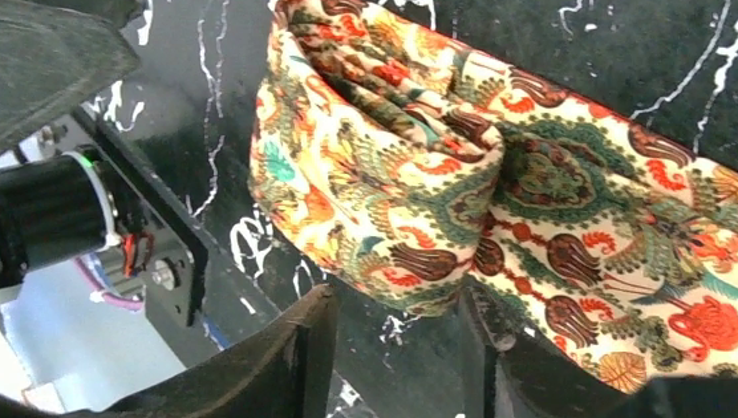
In the actual world, the surface at (666, 303) is how far from the surface at (656, 219)?
2.2 centimetres

I'm trying to figure out if the surface at (412, 181) or the surface at (398, 88) is closer to the camera. Which?
a) the surface at (412, 181) b) the surface at (398, 88)
a) the surface at (412, 181)

What is the Euclidean distance between the surface at (398, 88) and the surface at (27, 27)?
a) 9.2 centimetres b) 4.1 centimetres c) 2.8 centimetres d) 6.2 centimetres
a) 9.2 centimetres

If I'm looking through this camera, how far away is the surface at (451, 84)?
a) 16.7 centimetres b) 7.2 centimetres c) 11.0 centimetres
a) 16.7 centimetres

How far off is the surface at (666, 303) from whoever took this picture?
a) 6.8 centimetres b) 13.6 centimetres c) 3.4 centimetres d) 1.7 centimetres
b) 13.6 centimetres

distance camera the surface at (603, 84)
a) 7.7 centimetres b) 14.0 centimetres
b) 14.0 centimetres

I'd like to know the distance between the surface at (451, 84) and the surface at (603, 84).
a) 4.4 centimetres b) 1.7 centimetres c) 2.8 centimetres
a) 4.4 centimetres

